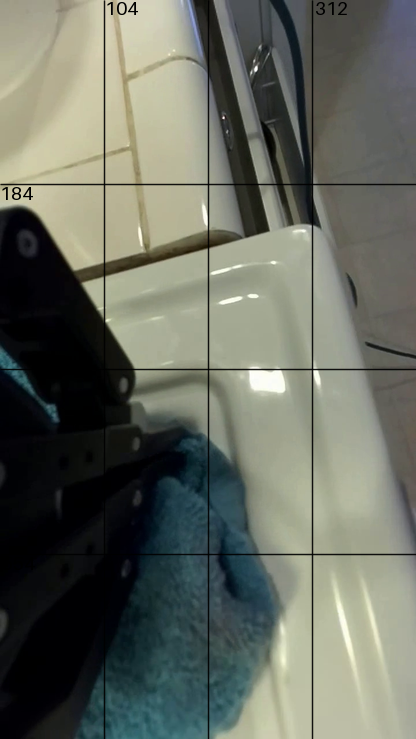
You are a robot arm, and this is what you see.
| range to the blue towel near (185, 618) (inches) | 5 |
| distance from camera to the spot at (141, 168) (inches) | 8 |
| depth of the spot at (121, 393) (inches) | 5 |
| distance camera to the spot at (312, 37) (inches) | 56 |
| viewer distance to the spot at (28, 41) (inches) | 9 |
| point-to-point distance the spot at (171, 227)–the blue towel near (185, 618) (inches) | 6 |
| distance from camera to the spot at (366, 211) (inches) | 47 |
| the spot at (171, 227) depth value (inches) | 7 |
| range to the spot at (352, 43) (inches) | 54 |
